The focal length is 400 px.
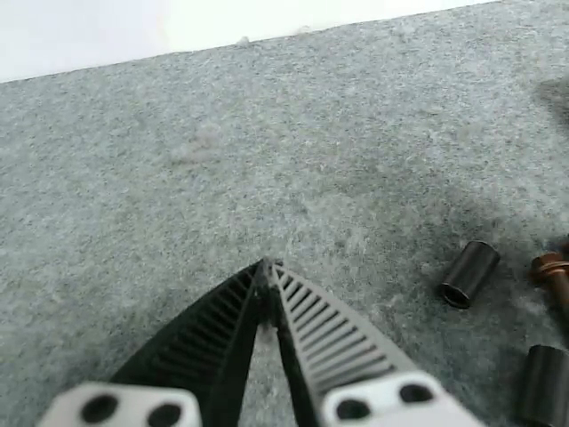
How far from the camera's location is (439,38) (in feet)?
1.257

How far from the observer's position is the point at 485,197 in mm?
254

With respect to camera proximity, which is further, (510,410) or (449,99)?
(449,99)

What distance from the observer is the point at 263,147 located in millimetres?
316

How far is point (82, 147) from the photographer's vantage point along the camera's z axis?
1.146 ft

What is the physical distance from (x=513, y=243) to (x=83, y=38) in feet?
1.448

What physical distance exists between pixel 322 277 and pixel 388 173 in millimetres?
94

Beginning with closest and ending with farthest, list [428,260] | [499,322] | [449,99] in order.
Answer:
[499,322], [428,260], [449,99]

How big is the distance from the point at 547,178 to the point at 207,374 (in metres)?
0.258

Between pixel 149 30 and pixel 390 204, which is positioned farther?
pixel 149 30

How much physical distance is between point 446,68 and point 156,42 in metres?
0.294

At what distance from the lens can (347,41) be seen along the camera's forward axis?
404 mm

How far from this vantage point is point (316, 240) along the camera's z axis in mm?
250

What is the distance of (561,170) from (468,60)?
5.64 inches

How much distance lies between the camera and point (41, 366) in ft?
0.730

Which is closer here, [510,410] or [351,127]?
[510,410]

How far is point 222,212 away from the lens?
0.910 ft

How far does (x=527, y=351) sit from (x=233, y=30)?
387 millimetres

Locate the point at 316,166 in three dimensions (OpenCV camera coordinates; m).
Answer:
(0.023, -0.035, 0.294)

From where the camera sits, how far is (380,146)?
29.8 cm

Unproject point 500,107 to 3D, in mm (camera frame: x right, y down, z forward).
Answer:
(166, -82, 308)

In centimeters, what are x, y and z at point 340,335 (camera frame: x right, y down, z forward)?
(1.4, 2.9, 9.6)

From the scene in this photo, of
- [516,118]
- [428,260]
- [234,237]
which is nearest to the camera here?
[428,260]
